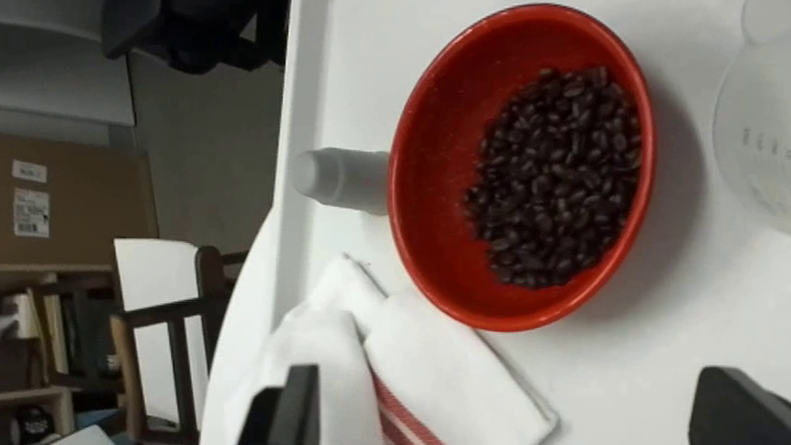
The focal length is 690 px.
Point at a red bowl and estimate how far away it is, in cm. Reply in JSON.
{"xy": [528, 38], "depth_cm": 36.0}
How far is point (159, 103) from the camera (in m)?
2.451
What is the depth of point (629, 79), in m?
0.323
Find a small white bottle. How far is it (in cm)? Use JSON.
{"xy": [337, 176], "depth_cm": 45.0}
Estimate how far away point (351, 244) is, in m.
0.525
